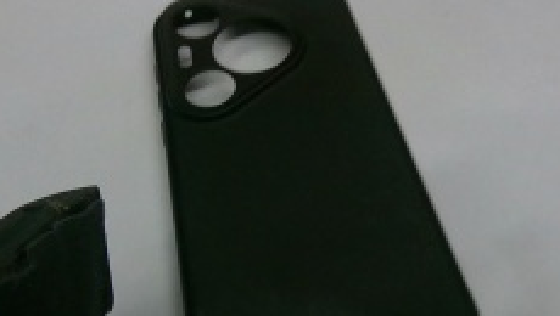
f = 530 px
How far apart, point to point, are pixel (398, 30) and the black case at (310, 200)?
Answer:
approximately 3.7 inches
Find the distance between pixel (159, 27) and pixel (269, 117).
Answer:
approximately 2.4 inches
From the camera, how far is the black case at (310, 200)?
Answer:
approximately 6.2 inches
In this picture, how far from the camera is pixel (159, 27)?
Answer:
approximately 8.1 inches
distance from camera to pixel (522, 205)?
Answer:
approximately 6.5 inches
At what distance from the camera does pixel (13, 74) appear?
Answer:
approximately 8.3 inches
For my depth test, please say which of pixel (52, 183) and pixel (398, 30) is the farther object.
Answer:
pixel (398, 30)
